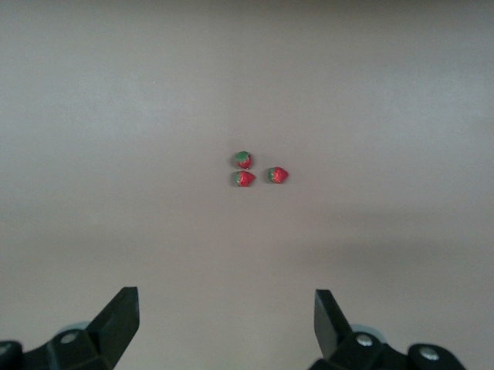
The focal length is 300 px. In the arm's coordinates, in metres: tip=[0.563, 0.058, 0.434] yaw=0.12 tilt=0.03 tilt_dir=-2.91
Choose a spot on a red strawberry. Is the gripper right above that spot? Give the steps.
Red strawberry: at (276, 175)
Spot straight below the gripper: (246, 190)
Error right in the image: about 0.057 m
Error up in the image: about 0.031 m
Image right, in the arm's axes = (cos(yaw), sin(yaw)) = (cos(0.12), sin(0.12)) = (0.993, 0.120)
Image up, in the arm's axes = (-sin(yaw), cos(yaw)) = (-0.120, 0.993)
Move = error right * image right + error up * image up = 0.057 * (0.993, 0.120) + 0.031 * (-0.120, 0.993) = (0.053, 0.038) m
Target = tip + move = (0.563, 0.058) + (0.053, 0.038) = (0.616, 0.096) m
Length of the move = sqrt(0.053^2 + 0.038^2) = 0.065 m
Lined up (within 0.02 m)? 0.065 >= 0.02, so no
